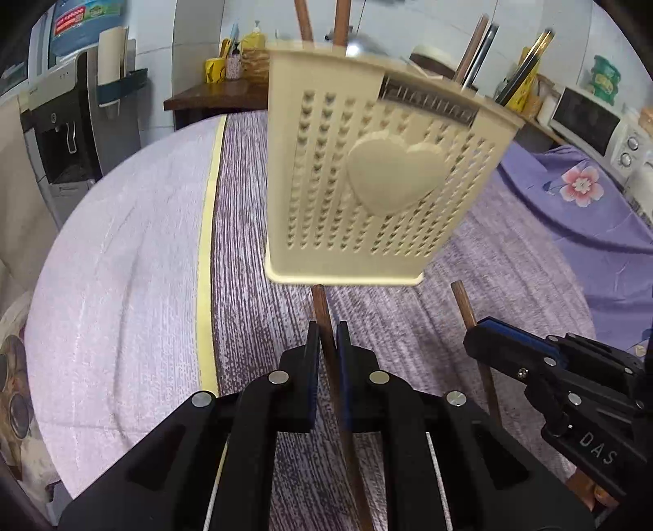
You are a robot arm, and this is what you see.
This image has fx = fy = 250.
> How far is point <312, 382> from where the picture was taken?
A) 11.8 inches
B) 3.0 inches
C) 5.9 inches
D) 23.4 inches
B
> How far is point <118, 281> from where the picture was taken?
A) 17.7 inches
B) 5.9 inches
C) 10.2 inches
B
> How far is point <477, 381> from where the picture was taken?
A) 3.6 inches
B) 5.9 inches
B
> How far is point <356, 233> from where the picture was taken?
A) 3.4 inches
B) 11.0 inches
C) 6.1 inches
C
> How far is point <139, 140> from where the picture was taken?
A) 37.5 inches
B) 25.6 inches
B
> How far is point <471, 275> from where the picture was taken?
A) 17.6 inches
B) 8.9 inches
B
